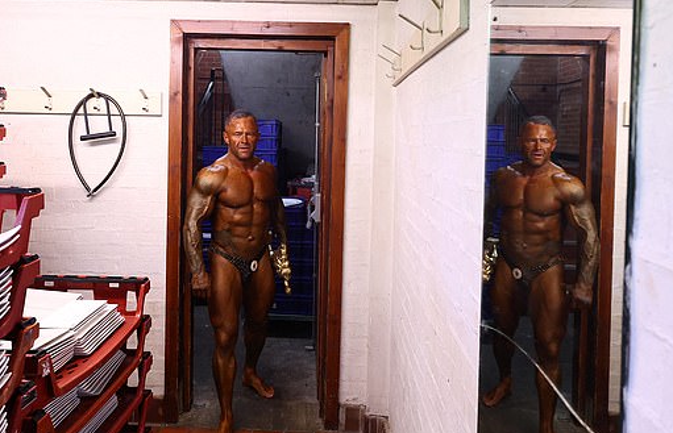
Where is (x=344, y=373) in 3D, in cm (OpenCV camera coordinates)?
(5, 92, 374)

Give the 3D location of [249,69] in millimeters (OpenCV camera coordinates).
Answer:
(-831, -1409, 6121)

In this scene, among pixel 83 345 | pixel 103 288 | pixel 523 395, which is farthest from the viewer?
pixel 103 288

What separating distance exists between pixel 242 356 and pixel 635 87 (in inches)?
170

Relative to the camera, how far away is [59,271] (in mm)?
3749

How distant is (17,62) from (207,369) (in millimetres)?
2359

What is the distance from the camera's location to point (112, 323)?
242 cm

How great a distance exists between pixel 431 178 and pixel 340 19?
1.72m

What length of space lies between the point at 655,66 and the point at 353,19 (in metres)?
3.04

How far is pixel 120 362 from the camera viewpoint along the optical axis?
103 inches

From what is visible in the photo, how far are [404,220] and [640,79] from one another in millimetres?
2217

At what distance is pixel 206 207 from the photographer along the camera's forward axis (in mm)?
3636

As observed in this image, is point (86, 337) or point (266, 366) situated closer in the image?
point (86, 337)

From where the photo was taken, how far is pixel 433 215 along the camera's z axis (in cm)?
213

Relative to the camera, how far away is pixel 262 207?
3878 mm

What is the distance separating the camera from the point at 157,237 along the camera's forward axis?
3.69 meters

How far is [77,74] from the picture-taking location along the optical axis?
3.64 m

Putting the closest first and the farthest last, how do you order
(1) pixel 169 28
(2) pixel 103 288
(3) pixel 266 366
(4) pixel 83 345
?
(4) pixel 83 345
(2) pixel 103 288
(1) pixel 169 28
(3) pixel 266 366

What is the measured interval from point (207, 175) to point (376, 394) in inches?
62.1

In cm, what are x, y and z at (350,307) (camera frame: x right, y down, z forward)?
(8, 53, 373)

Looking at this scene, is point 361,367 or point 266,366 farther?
point 266,366

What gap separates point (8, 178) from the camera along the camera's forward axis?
3.68 m
